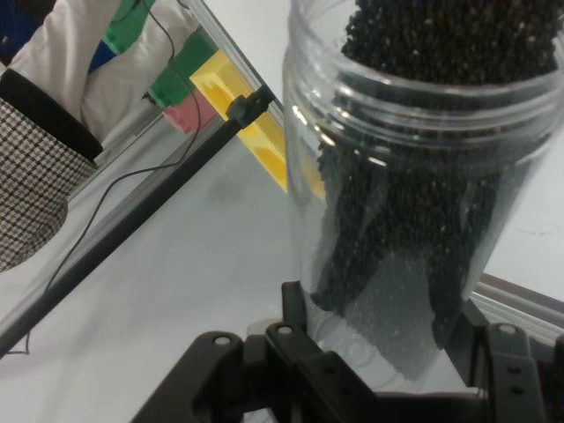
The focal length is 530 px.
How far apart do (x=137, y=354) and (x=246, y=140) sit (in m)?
0.667

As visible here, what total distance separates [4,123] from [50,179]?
0.733 ft

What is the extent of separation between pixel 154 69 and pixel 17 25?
63.0 cm

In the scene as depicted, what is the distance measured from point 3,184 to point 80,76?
1.534ft

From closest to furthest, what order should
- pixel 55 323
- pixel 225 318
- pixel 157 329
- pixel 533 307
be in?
1. pixel 533 307
2. pixel 225 318
3. pixel 157 329
4. pixel 55 323

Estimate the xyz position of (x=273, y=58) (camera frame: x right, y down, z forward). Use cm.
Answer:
(-0.9, -16.8, 58.7)

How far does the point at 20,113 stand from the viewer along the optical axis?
1698 mm

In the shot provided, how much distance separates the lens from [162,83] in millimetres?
2272

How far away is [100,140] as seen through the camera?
79.20 inches

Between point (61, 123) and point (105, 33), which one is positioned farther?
point (105, 33)

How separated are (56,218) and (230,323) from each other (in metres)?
0.930

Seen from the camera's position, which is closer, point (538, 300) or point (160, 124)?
point (538, 300)

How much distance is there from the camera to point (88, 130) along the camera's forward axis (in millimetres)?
1912

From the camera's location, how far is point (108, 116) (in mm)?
2018

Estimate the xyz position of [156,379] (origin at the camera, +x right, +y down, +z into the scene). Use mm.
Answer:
(-285, 382, 1217)

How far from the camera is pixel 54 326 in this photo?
5.688 ft

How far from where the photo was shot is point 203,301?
1.343m

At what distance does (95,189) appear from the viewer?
8.733 feet

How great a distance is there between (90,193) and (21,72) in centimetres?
98.9

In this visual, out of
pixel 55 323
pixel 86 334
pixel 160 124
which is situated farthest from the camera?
pixel 160 124

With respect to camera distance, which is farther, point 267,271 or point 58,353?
point 58,353

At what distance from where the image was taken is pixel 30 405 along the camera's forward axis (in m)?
1.452

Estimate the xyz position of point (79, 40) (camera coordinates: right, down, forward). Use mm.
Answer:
(-691, -586, 1839)
